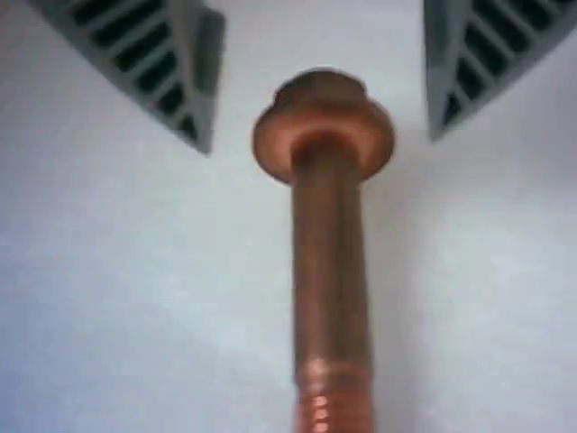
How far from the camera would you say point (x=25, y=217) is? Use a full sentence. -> Relative to the camera, point (x=25, y=217) sits at a depth of 126 millimetres.
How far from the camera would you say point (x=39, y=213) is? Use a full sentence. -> Relative to the camera, point (x=39, y=213) sits at a depth of 126 millimetres.
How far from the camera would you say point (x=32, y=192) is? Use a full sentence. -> Relative to the camera, point (x=32, y=192) sits at a depth of 121 millimetres.
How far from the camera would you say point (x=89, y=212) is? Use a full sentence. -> Relative to the camera, point (x=89, y=212) sits at a depth of 131 millimetres.
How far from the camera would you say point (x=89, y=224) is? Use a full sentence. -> Relative to the camera, point (x=89, y=224) sits at a depth of 134 millimetres.
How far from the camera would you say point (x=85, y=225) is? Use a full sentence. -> Relative to the camera, point (x=85, y=225) sits at a depth of 133 millimetres.
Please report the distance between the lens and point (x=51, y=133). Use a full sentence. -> The distance between the lens and point (x=51, y=133) is 113 millimetres.
